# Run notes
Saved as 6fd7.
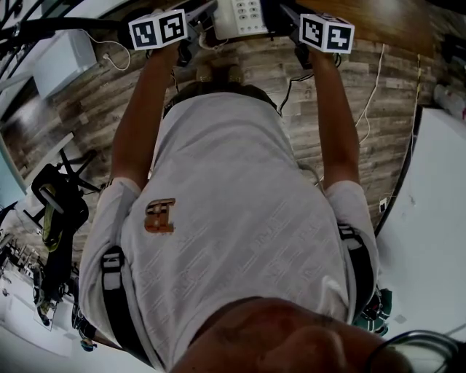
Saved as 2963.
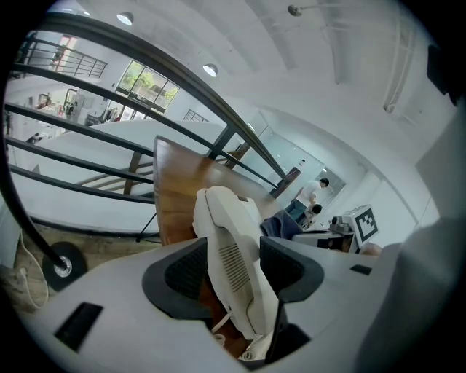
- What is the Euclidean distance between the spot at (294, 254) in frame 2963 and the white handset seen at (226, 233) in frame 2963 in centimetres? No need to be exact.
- About 9 centimetres
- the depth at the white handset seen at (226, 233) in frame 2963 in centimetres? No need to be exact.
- About 14 centimetres
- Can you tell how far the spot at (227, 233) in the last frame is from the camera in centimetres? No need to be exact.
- About 14 centimetres
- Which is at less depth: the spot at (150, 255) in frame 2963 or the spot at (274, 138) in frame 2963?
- The spot at (150, 255) in frame 2963
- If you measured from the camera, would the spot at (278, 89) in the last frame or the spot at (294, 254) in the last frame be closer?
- The spot at (294, 254) in the last frame
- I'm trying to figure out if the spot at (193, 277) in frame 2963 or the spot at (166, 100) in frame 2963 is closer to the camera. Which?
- The spot at (193, 277) in frame 2963
